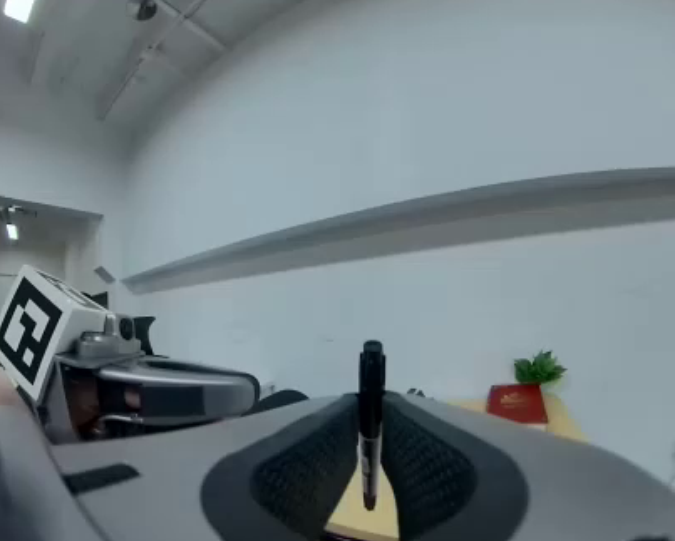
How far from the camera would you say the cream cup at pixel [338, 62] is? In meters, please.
Cream cup not found

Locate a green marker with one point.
Green marker not found

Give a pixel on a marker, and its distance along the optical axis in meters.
[372, 412], 0.108 m

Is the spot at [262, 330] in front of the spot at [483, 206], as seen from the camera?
No

